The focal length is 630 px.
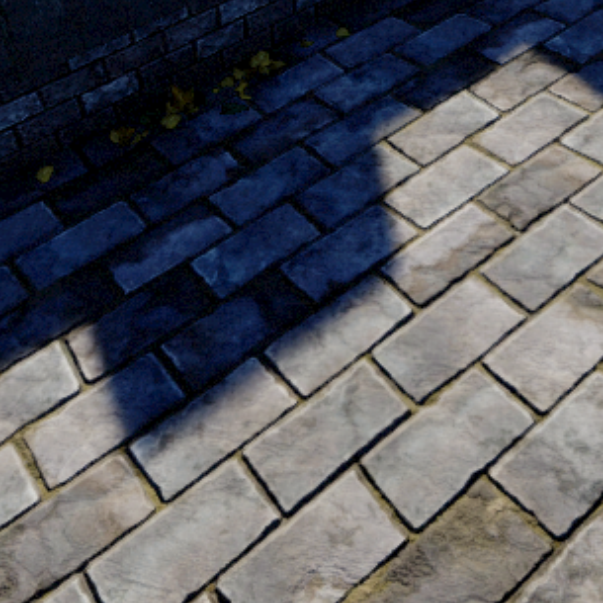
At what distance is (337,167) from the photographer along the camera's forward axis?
3244 millimetres

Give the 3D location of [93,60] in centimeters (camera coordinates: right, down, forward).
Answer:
(-108, -126, 303)

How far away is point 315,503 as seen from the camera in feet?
7.61

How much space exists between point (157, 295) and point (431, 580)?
4.79 feet

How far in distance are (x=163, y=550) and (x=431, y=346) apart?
1.24m

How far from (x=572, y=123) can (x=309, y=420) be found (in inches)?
84.4

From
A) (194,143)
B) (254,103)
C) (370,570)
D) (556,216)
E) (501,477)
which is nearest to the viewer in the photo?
(370,570)

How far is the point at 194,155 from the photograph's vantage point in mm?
3290

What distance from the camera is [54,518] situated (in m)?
2.26

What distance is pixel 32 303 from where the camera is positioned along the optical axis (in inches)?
108

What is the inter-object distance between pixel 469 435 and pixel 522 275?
78 centimetres

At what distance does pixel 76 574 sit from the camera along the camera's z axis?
218 centimetres

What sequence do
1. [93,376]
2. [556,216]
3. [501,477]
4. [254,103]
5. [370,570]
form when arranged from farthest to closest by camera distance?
[254,103] → [556,216] → [93,376] → [501,477] → [370,570]

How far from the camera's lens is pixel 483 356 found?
2658mm

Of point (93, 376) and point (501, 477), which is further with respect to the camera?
point (93, 376)

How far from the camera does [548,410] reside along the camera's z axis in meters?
2.54

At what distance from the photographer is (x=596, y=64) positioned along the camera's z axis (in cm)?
370

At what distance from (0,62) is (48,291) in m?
1.11

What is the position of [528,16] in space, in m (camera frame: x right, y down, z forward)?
(1.41, -1.81, 3.99)

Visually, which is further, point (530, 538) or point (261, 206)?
point (261, 206)

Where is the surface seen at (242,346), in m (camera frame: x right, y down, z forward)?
(-0.26, 0.17, 2.65)

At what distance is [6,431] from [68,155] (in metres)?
1.57
